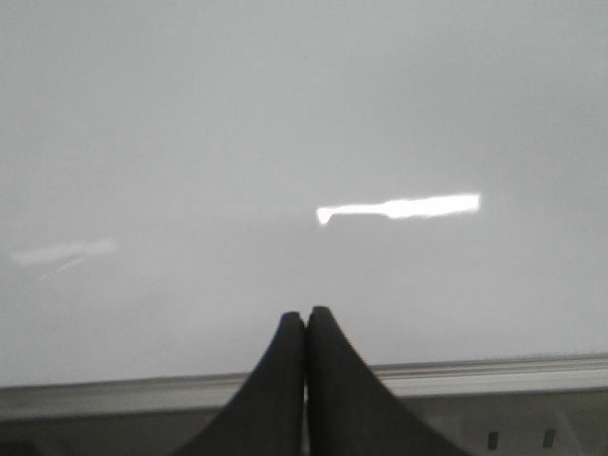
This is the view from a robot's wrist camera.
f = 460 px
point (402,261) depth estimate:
0.262 m
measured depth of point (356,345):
0.270 m
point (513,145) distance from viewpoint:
0.247 m
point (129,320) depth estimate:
0.289 m
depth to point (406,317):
0.265 m
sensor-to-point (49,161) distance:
0.286 m
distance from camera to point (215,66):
0.265 m
